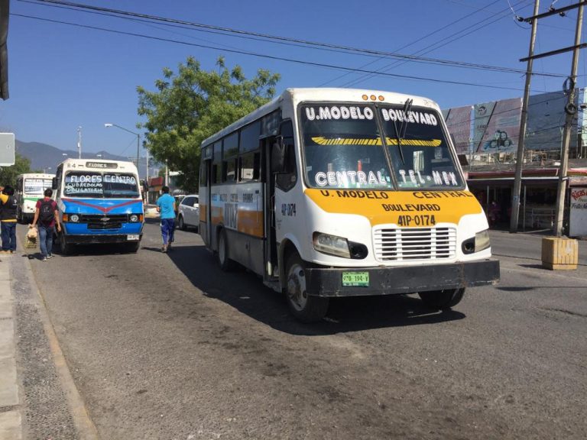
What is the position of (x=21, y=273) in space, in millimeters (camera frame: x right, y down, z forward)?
(-5462, 1083, 9672)

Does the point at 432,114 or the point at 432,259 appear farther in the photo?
the point at 432,114

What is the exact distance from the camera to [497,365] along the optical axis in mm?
4594

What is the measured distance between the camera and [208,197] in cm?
1150

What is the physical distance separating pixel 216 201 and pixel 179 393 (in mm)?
6760

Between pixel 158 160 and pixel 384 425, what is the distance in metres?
26.7

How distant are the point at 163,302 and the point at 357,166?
12.2ft

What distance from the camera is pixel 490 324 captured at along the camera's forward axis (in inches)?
237

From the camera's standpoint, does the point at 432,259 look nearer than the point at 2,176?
Yes

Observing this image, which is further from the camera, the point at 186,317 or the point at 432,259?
the point at 186,317

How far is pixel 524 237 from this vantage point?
21.4m

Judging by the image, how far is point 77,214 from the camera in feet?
39.1

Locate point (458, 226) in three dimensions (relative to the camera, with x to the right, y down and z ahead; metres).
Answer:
(1.96, 0.08, 5.69)

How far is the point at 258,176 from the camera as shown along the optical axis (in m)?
7.47

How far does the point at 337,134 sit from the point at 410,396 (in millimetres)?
3299

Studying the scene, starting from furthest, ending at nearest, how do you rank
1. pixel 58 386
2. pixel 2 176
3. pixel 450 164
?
pixel 2 176
pixel 450 164
pixel 58 386

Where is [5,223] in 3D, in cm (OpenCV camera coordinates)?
(-747, 9, 1249)

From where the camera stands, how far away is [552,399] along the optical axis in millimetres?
3857

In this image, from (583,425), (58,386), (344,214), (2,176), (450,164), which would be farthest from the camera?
(2,176)

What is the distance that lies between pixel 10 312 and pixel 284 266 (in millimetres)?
3817

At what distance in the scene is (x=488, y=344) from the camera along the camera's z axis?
17.1ft

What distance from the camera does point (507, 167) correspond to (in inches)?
1126

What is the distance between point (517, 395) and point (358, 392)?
1.29 metres
